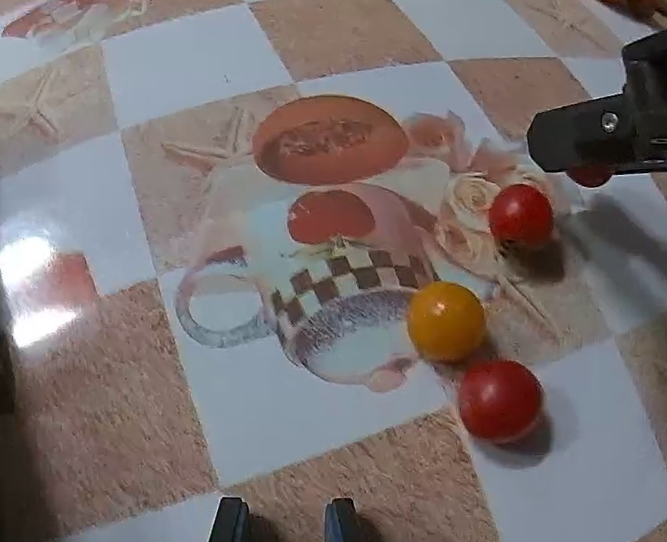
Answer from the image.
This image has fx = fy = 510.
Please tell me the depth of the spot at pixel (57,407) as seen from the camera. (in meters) roughly 0.12m
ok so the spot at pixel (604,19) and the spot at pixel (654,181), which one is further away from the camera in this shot the spot at pixel (604,19)
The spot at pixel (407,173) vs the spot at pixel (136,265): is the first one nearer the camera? nope
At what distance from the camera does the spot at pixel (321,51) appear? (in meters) roughly 0.20m
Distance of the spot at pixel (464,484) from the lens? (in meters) roughly 0.13m
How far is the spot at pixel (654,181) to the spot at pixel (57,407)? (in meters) roughly 0.24m
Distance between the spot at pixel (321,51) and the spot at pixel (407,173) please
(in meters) roughly 0.07m
